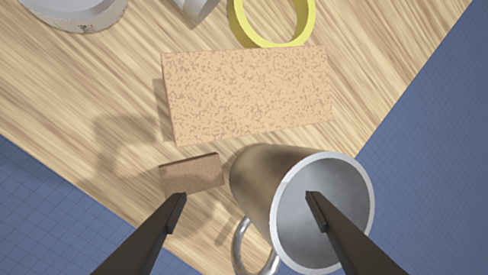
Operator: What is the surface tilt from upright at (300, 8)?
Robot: roughly 0°
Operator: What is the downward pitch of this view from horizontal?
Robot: roughly 71°
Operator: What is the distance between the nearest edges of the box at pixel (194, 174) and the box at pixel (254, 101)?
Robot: roughly 2.0cm
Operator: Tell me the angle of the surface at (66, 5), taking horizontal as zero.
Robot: roughly 0°
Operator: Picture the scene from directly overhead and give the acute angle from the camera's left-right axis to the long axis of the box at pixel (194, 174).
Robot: roughly 11°
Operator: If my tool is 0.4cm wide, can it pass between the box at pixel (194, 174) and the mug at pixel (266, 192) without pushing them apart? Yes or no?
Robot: yes
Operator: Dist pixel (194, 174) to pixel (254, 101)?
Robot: roughly 10.3cm
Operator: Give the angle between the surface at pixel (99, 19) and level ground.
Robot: roughly 90°
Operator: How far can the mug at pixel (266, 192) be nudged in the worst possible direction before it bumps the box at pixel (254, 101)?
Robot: roughly 1.7cm
